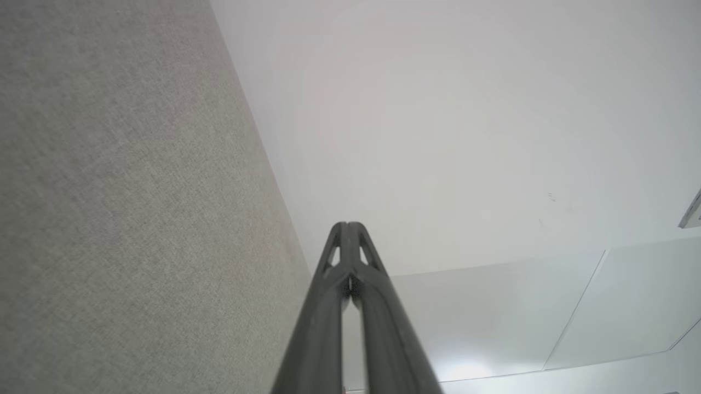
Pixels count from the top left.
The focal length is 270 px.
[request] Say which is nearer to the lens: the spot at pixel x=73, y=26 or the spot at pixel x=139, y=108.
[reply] the spot at pixel x=73, y=26
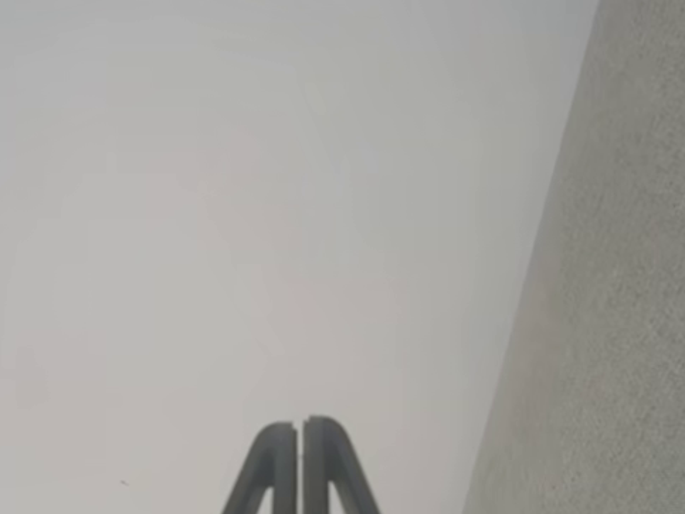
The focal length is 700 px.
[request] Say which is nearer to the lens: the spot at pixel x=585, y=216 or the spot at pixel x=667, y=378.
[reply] the spot at pixel x=667, y=378
